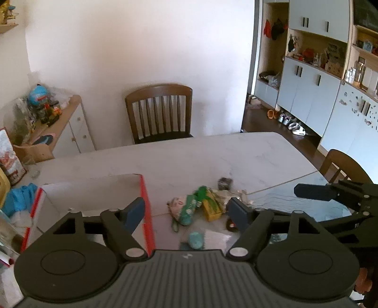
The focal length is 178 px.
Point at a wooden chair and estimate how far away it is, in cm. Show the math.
Pixel: (161, 113)
Opposite edges: (128, 117), (191, 109)
Span in the image = sqrt((191 - 128)^2 + (117 - 109)^2) = 64 px
Real span ≈ 42.6 cm
Depth = focal length * real span / span in the image = 178 * 42.6 / 64 = 118.5 cm
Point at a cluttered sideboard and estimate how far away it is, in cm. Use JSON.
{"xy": [59, 128], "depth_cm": 69.9}
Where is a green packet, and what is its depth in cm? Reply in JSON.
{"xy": [191, 206], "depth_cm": 38.8}
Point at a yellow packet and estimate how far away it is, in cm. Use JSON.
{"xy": [212, 208], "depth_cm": 38.8}
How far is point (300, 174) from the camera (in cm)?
50.6
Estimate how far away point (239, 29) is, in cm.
98.0
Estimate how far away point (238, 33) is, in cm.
99.9
